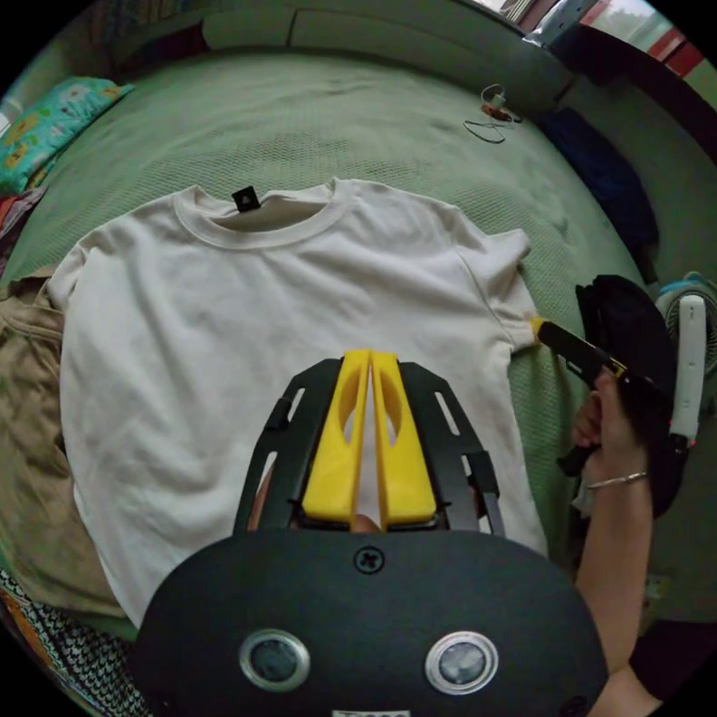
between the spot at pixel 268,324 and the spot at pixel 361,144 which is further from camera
spot at pixel 361,144
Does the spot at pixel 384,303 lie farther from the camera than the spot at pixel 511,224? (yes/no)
No
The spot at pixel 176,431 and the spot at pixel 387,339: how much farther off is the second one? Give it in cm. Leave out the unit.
7.4
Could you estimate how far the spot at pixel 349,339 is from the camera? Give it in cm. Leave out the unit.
27.2
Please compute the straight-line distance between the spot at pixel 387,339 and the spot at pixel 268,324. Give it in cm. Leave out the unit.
12.8
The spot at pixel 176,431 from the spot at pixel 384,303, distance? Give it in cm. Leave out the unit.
25.9
